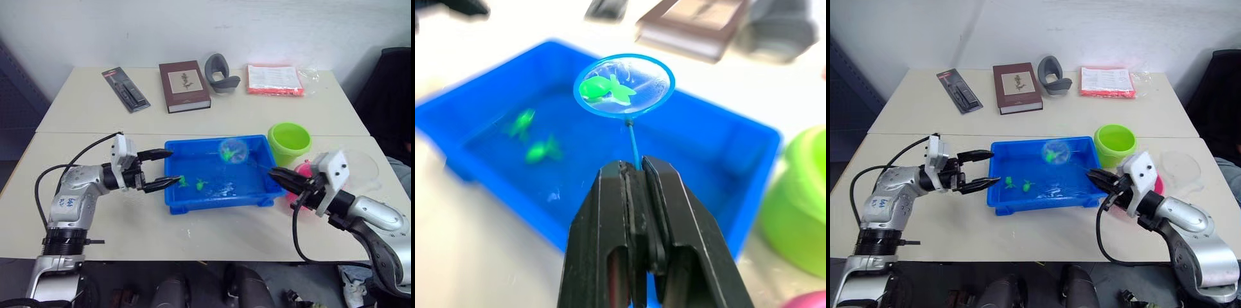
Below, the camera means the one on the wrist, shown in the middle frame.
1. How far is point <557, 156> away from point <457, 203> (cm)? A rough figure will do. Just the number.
11
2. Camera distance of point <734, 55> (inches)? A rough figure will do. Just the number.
18
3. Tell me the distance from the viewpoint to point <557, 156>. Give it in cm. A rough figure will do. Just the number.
27
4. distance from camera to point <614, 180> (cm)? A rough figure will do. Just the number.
7
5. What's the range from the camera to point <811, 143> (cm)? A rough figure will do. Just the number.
19
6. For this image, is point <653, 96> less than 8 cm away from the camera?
No.
